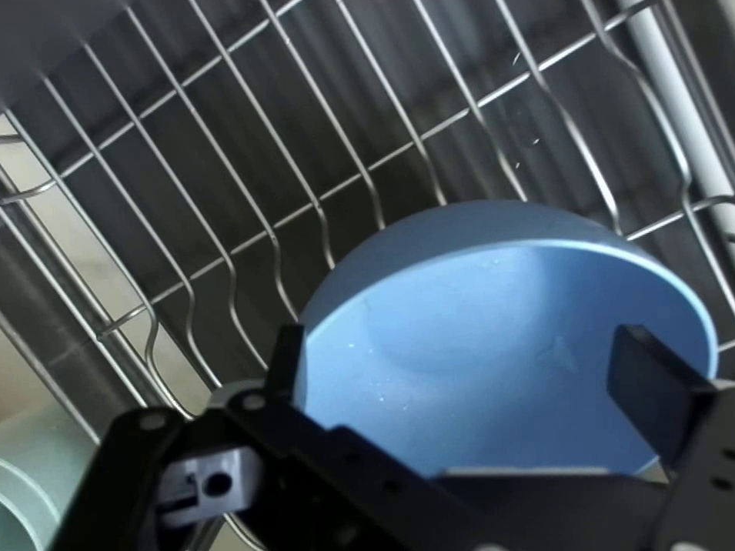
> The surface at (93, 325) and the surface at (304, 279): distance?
123 millimeters
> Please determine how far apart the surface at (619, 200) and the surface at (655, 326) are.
104 millimeters
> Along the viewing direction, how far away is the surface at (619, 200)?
276 millimeters
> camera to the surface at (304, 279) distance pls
315 millimeters
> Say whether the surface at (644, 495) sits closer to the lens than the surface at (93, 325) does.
yep
